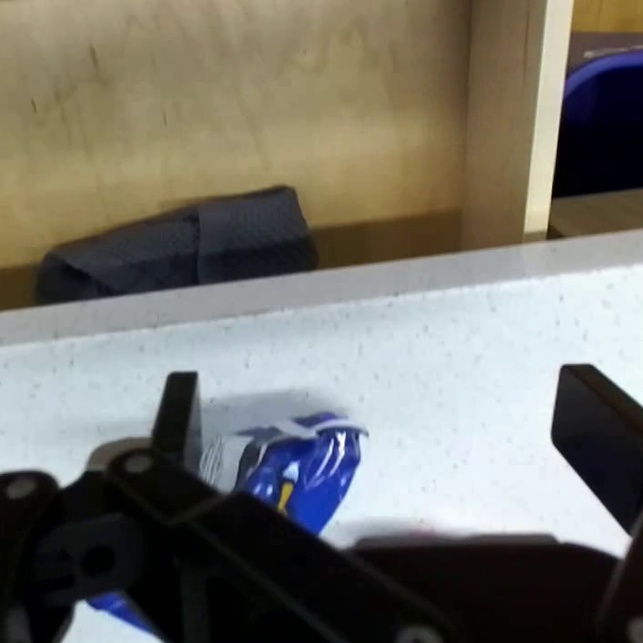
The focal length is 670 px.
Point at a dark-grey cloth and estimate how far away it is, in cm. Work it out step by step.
Position in the image: (230, 239)
Edges: (41, 263), (307, 226)
Span in the image = √((307 - 41)² + (263 - 226)²) = 269 px
Physical span ≈ 16.4 cm
Depth = focal length · physical span / span in the image = 670 · 16.4 / 269 = 40.8 cm
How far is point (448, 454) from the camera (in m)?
0.328
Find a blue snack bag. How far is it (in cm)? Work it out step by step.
Position in the image: (290, 461)
Edges: (235, 433), (349, 484)
Span in the image = √((349 - 235)² + (484 - 433)²) = 125 px
Physical span ≈ 5.8 cm
Depth = focal length · physical span / span in the image = 670 · 5.8 / 125 = 31.1 cm
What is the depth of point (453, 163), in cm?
41.2
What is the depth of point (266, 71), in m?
0.382
